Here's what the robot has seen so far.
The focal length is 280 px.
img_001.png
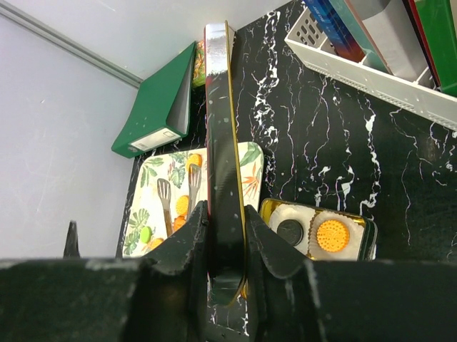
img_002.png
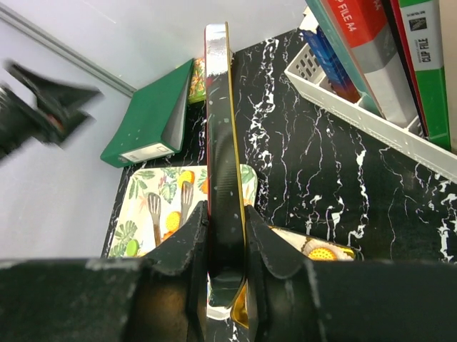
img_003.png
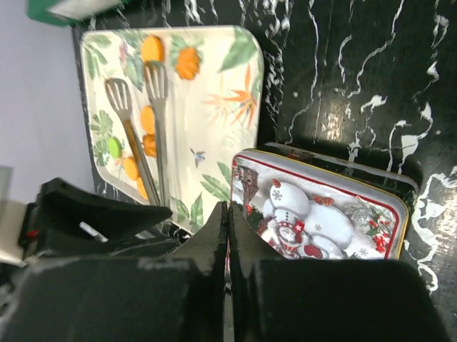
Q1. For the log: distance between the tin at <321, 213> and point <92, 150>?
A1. 628 millimetres

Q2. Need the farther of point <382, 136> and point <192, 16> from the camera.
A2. Point <192, 16>

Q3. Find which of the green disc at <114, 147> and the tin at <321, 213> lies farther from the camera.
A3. The green disc

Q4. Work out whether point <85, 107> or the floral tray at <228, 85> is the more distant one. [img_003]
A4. Point <85, 107>

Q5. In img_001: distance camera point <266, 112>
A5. 588 millimetres

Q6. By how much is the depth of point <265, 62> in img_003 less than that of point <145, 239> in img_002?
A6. 396 millimetres

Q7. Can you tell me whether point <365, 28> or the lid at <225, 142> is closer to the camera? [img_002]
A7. The lid at <225, 142>

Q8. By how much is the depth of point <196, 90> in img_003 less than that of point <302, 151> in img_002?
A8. 147 millimetres

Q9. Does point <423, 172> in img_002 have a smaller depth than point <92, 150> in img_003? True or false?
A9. True

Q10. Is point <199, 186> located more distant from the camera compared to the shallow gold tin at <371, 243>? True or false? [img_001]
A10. True

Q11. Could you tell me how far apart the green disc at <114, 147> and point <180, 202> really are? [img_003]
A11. 207 millimetres

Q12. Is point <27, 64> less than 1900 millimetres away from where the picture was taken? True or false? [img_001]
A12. True

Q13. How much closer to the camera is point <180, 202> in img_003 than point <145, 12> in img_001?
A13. 224 millimetres

